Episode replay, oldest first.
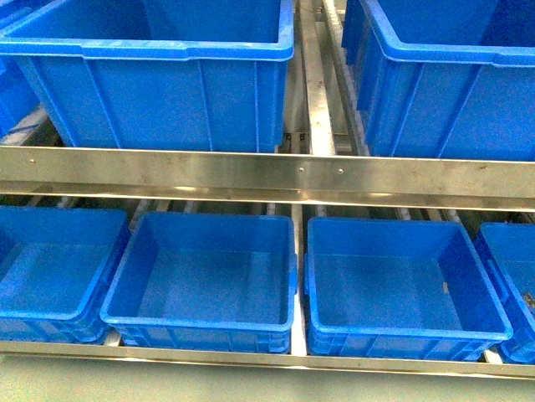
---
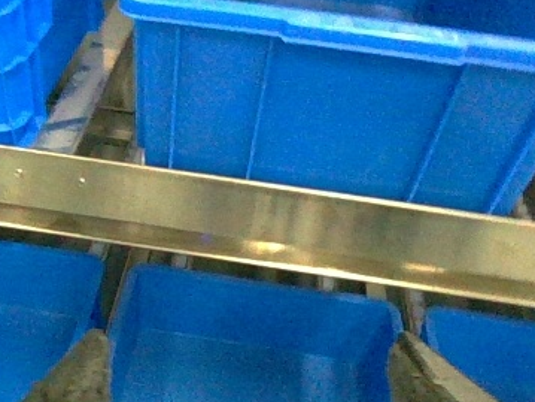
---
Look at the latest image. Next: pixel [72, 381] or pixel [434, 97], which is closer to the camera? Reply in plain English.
It's pixel [72, 381].

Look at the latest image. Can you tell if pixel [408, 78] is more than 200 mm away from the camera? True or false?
True

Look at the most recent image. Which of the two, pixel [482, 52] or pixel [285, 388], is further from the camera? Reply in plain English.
Pixel [285, 388].

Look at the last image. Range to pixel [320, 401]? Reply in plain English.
Approximately 922 mm.

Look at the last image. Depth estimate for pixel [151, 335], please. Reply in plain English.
Maybe 919 mm.

